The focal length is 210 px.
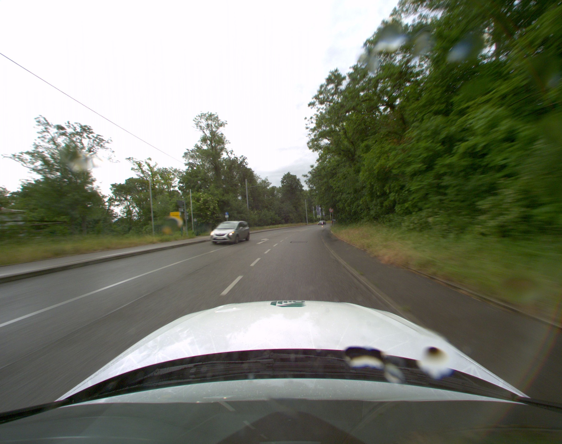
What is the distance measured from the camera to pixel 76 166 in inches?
605

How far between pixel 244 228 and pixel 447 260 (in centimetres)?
1361

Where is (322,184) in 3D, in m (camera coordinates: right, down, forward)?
(4.18, -3.98, 23.45)

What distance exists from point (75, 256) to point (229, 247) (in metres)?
7.01

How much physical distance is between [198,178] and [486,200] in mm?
43850

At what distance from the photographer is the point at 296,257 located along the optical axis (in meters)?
9.08

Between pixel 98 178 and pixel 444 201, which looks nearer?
pixel 444 201

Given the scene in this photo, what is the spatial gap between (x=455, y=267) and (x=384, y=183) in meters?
7.87

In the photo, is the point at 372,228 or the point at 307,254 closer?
the point at 307,254

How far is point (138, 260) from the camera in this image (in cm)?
855

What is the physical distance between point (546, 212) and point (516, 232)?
4.19 ft

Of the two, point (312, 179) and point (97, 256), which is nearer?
point (97, 256)

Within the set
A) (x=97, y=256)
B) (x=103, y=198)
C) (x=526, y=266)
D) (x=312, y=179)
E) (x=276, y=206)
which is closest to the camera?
(x=526, y=266)

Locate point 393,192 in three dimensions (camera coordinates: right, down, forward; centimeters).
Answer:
(574, -145, 1107)

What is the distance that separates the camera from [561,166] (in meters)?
3.27

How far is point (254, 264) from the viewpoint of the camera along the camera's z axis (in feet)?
25.1

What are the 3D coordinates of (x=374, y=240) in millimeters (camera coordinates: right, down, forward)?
(3672, 813, 8585)

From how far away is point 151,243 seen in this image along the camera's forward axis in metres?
15.2

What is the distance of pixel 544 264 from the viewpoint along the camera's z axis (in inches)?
130

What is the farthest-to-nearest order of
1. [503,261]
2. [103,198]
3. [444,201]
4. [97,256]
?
[103,198]
[97,256]
[444,201]
[503,261]

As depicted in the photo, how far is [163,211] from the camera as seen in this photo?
33.8 metres

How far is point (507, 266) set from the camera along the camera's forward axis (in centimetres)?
371

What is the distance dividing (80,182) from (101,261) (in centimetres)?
1338
